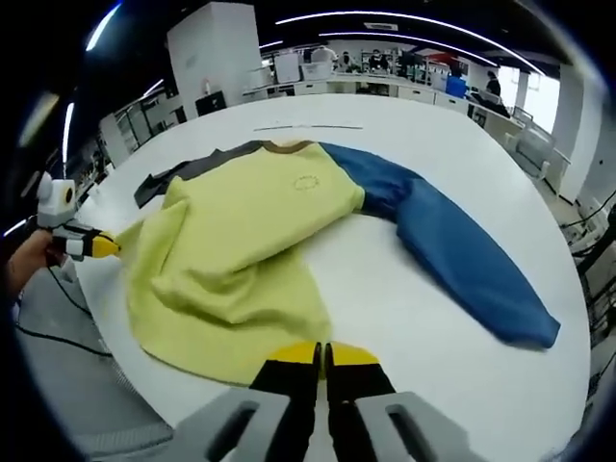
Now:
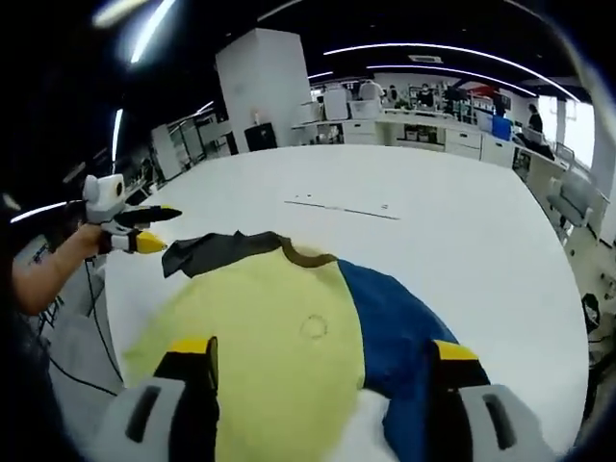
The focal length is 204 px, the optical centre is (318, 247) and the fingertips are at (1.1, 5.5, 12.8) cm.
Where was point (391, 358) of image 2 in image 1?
[383, 189]
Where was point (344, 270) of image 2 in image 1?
[324, 147]
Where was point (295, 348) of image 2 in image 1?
[291, 197]
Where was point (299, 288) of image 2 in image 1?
[285, 165]
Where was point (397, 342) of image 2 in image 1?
[384, 182]
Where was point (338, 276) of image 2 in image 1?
[320, 151]
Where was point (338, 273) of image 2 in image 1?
[320, 149]
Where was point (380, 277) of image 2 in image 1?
[357, 151]
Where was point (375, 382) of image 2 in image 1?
[373, 204]
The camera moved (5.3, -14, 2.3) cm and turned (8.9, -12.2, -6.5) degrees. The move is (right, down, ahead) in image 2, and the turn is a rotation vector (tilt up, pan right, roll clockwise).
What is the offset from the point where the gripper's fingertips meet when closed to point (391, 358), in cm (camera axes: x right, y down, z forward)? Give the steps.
In image 1: (383, 189)
Lens distortion: too large to triangulate
Estimated depth ≈ 18.1 cm
Right of the camera ≈ 7.6 cm
Down from the camera ≈ 11.7 cm
Offset = (right, down, depth) - fingertips = (7.6, 11.7, 18.1) - (1.1, 5.5, 12.8) = (6.5, 6.2, 5.3) cm
Between the fingers? no
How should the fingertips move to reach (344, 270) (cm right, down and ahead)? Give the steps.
In image 1: (324, 147)
Lens distortion: too large to triangulate
Estimated depth ≈ 28.5 cm
Right of the camera = (x - centre x) · depth / focal length = (344 - 318) · 28.5 / 204 = 3.6 cm
Down from the camera = (y - centre y) · depth / focal length = (270 - 247) · 28.5 / 204 = 3.2 cm
Offset = (right, down, depth) - fingertips = (3.6, 3.2, 28.5) - (1.1, 5.5, 12.8) = (2.5, -2.3, 15.7) cm
Between the fingers? no
